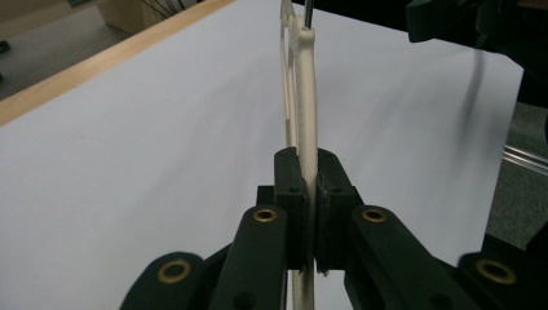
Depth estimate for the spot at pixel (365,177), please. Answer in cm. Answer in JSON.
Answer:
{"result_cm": 27.9}
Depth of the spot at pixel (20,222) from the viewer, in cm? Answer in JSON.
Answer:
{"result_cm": 25.3}
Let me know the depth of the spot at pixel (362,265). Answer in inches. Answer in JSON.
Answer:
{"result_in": 2.8}
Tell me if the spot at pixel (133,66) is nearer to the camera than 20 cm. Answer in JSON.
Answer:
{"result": false}
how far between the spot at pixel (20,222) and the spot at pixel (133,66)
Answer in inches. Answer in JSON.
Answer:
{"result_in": 10.0}
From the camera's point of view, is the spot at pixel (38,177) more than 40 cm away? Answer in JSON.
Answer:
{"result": false}
